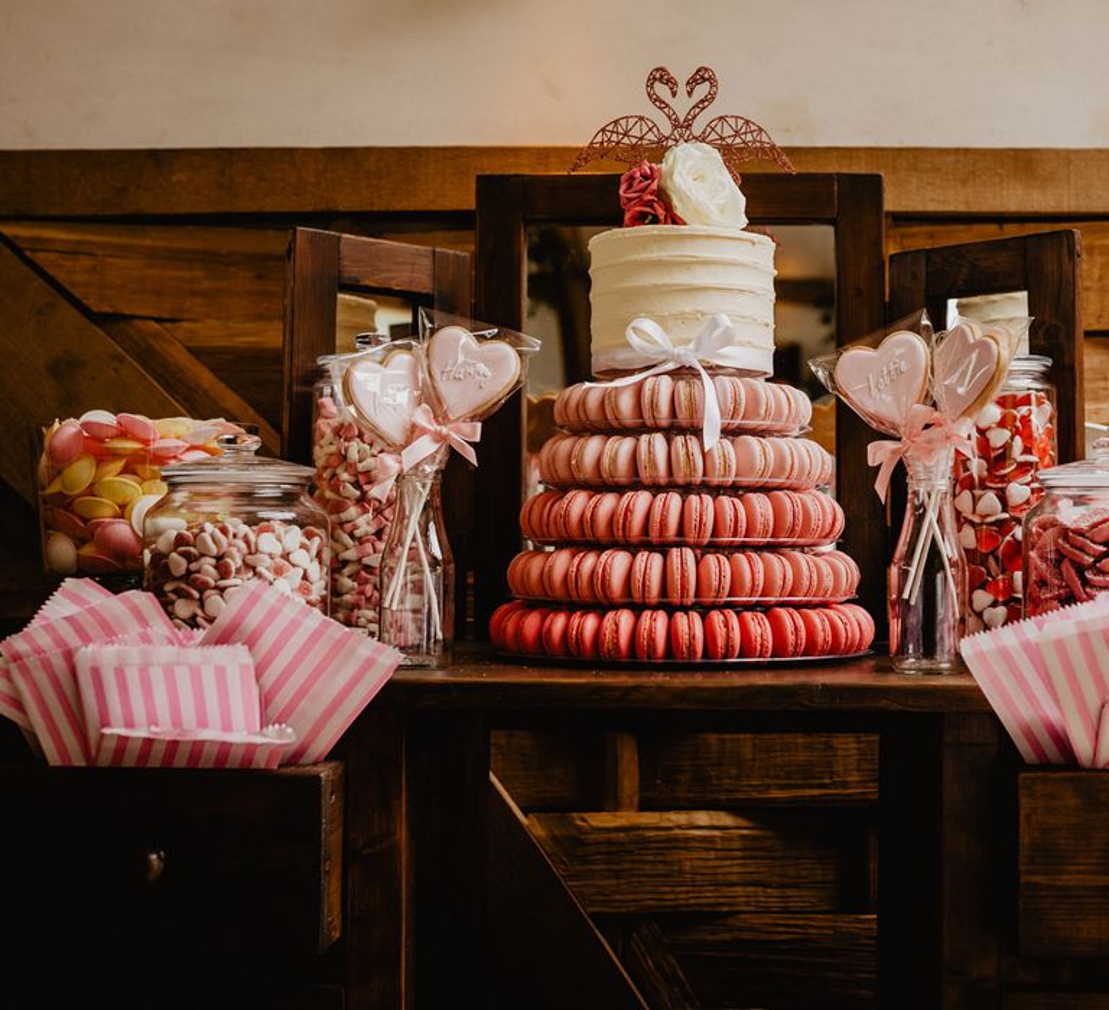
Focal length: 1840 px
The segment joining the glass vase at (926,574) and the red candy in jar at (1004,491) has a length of 0.13 metres.
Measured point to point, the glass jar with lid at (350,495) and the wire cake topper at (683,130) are 0.45 metres apart.
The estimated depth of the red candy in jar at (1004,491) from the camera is 1.53 metres.
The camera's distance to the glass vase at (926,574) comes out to 1.46 metres.
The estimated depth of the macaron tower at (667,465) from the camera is 1.46 metres.
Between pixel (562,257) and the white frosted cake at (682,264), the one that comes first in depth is the white frosted cake at (682,264).
